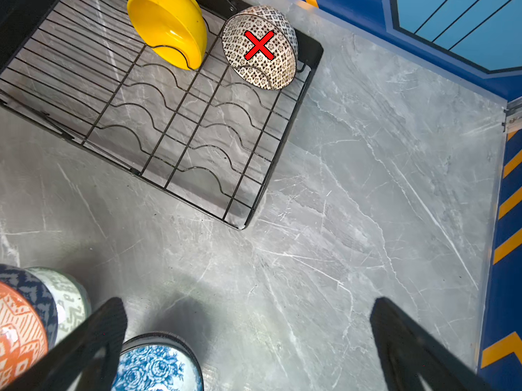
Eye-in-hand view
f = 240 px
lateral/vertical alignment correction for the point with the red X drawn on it You'd go 1.4 centimetres to the right and 8.3 centimetres up.
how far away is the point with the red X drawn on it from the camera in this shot Maybe 30.9 centimetres.
